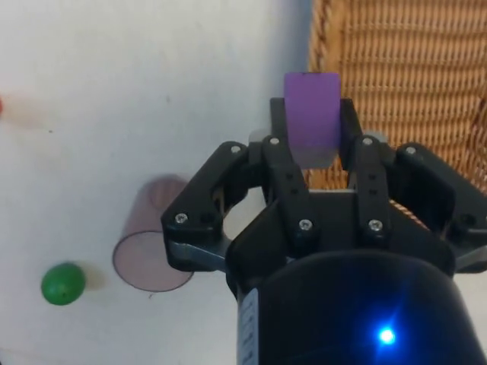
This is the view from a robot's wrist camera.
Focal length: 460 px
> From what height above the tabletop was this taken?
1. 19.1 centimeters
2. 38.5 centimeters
2
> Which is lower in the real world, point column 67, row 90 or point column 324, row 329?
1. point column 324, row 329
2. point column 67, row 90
2
